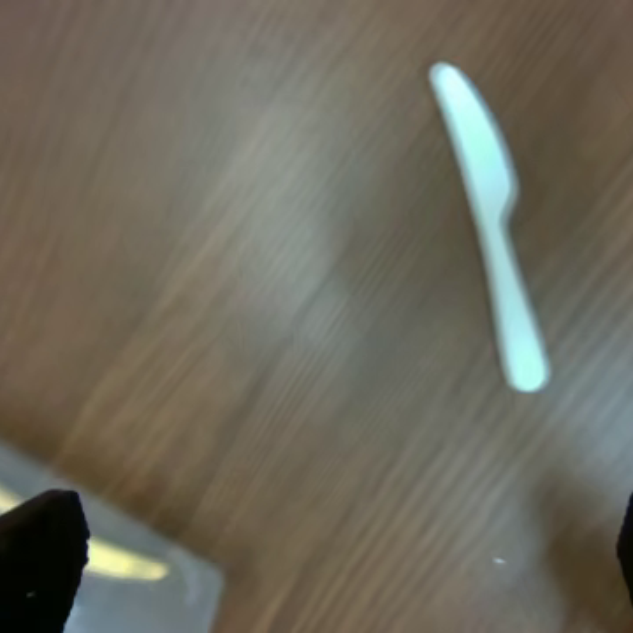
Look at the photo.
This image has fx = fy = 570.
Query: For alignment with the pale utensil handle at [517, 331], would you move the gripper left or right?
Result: Easy: right.
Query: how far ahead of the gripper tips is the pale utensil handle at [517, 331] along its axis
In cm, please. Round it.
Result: Something like 21 centimetres.
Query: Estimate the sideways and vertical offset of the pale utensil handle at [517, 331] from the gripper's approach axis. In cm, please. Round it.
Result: It's 9 centimetres right and 7 centimetres down.
